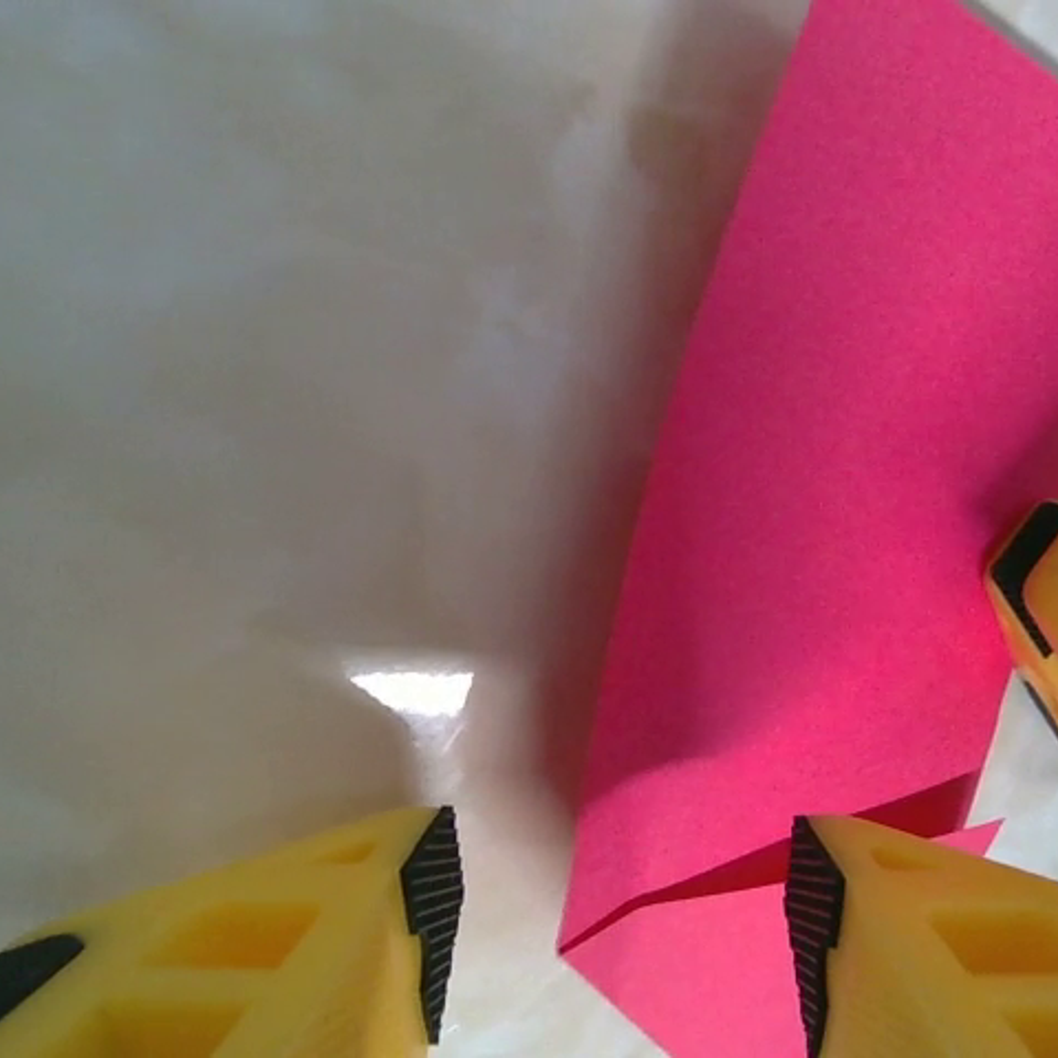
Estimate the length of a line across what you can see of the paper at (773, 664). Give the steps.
Physical span ≈ 13.8 cm
Endpoints: (623, 996), (1042, 70)
Span in pixels = sqrt((1042 - 623)^2 + (996 - 70)^2) = 1016 px
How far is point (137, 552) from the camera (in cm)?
7.4
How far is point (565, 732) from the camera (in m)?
0.105
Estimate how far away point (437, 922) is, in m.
0.086
